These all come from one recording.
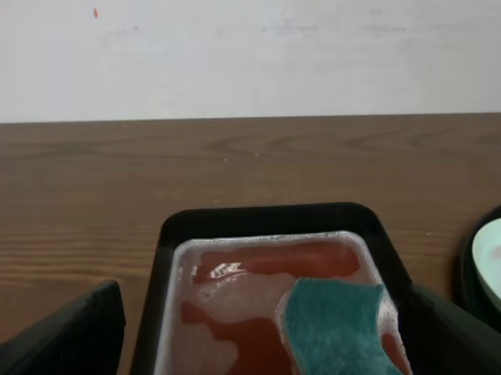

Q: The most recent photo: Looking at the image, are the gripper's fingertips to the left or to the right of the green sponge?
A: left
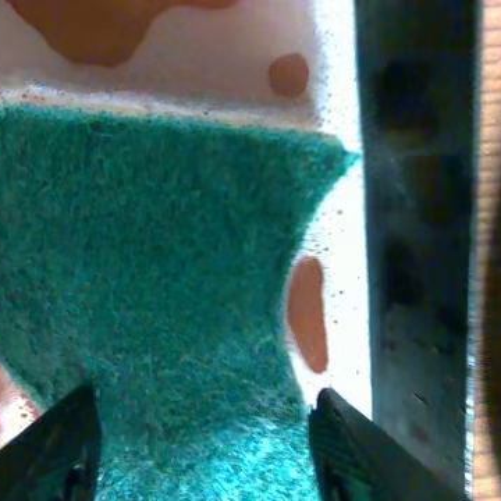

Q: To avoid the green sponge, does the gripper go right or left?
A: right
